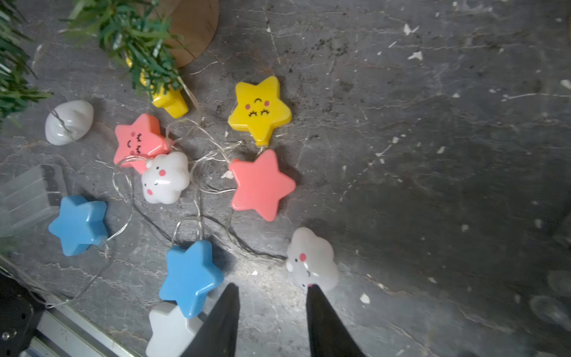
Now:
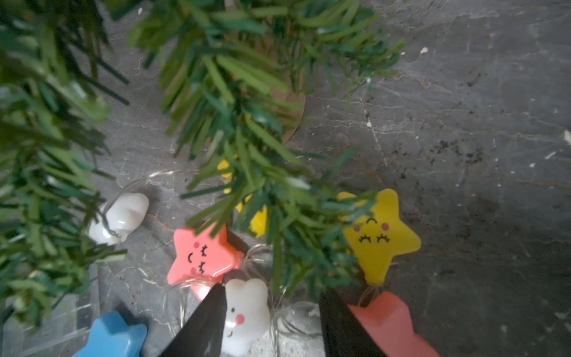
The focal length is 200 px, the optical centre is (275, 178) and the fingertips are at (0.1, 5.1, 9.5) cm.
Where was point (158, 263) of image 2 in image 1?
[109, 157]
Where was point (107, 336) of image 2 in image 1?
[73, 206]
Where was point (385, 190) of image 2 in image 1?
[270, 77]
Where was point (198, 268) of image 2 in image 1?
[135, 150]
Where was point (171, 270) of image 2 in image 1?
[115, 155]
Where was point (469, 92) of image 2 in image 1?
out of view
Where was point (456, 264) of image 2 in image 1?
[320, 130]
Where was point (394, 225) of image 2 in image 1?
[273, 101]
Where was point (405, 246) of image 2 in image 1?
[279, 116]
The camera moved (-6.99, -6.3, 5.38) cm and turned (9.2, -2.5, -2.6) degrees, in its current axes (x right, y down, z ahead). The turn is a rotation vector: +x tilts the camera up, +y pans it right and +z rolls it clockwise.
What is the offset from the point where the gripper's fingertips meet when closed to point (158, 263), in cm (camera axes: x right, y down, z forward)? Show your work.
In image 1: (109, 157)
Lens distortion: small, but non-square pixels can throw off triangulation
Estimated depth ≈ 17.5 cm
Right of the camera ≈ -10.2 cm
Down from the camera ≈ 6.9 cm
Offset = (right, down, depth) - fingertips = (-10.2, 6.9, 17.5) - (0.1, 5.1, 9.5) = (-10.3, 1.8, 8.0) cm
Between the fingers? no
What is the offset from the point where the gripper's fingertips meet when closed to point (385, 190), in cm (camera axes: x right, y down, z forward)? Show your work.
In image 1: (270, 77)
Lens distortion: small
Without the rotation = (270, 77) rotated by (-9.2, 2.5, 2.6) degrees = (282, 115)
Shift in x = 282 - 385 = -103 px
Pixels from centre = 282 - 275 = 7 px
Depth = (focal length * move right - pixels from centre * move ahead) / shift = (200 * (-6.99) - 7 * 5.38) / (-103) = (-1398 - 37.66) / (-103) = -1435.66 / (-103) = 13.9 cm
Right of the camera = (x - centre x) * depth / focal length = (385 - 275) * 13.9 / 200 = 7.6 cm
Down from the camera = (y - centre y) * depth / focal length = (190 - 178) * 13.9 / 200 = 0.8 cm
Offset = (right, down, depth) - fingertips = (7.6, 0.8, 13.9) - (0.1, 5.1, 9.5) = (7.5, -4.3, 4.4) cm
Between the fingers? no
